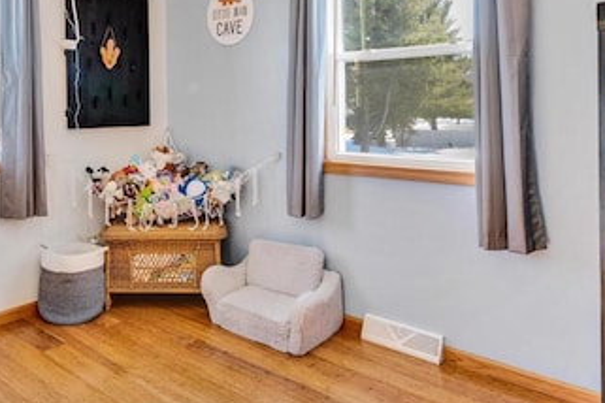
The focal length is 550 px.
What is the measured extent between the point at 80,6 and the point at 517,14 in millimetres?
2308

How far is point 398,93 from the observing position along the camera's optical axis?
289cm

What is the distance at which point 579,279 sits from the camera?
2486mm

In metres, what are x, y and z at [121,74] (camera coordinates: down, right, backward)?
(-0.82, -1.17, -3.33)

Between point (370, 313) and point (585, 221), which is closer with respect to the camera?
point (585, 221)

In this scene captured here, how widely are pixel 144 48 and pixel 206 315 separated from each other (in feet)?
5.82

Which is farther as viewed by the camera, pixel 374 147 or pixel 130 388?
pixel 374 147

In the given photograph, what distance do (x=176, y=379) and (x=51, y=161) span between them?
1473 millimetres

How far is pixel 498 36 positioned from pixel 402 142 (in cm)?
71

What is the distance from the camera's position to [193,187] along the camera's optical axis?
3.26 metres

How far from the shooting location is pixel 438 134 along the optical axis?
2.81 metres

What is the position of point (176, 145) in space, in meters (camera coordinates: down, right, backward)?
(-0.39, -0.89, -3.71)

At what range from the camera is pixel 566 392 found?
2.55m

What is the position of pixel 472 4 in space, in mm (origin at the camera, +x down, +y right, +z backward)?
(-902, 748, -2584)

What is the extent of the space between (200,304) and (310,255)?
0.81 meters

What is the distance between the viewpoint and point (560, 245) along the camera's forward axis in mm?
2509

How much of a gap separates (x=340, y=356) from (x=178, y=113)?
75.1 inches

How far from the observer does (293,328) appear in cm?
272

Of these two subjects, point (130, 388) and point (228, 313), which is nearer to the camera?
point (130, 388)

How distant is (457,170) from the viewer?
2.68 m

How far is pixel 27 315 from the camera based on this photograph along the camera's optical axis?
2.97 meters
